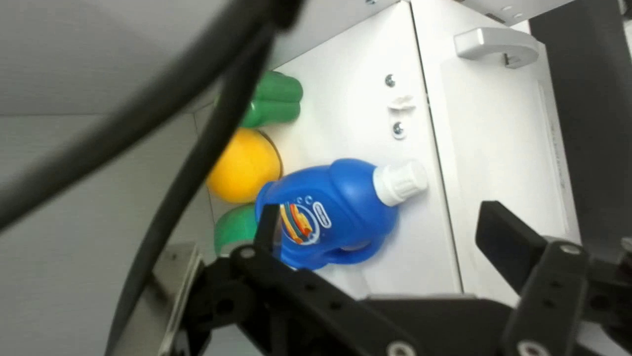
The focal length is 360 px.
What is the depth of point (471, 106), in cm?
24.9
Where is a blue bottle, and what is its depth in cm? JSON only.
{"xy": [338, 198], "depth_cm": 21.8}
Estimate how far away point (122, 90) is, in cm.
28.9
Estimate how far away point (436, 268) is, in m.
0.227
